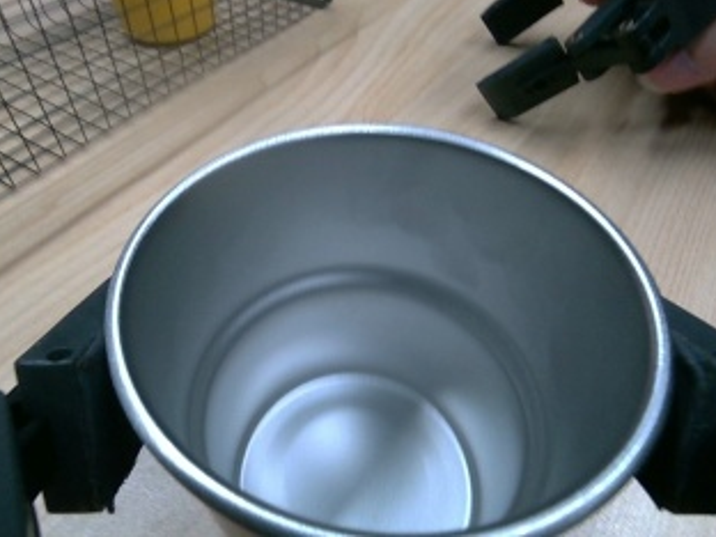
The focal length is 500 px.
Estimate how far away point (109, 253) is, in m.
0.193
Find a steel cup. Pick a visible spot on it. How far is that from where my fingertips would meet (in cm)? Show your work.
Where the fingertips would meet: pixel (359, 290), depth: about 11.2 cm
Steel cup: pixel (386, 331), depth: about 11.2 cm
Forward = object depth - fingertip depth = 11.2 - 11.2 = 0.0 cm
Right of the fingertips: about 0.6 cm
Down from the fingertips: about 0.9 cm
Straight-line distance = sqrt(forward^2 + right^2 + down^2) = sqrt(0.0^2 + 0.6^2 + 0.9^2) = 1.1 cm
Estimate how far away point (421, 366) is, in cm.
11.3
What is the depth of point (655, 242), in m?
0.192
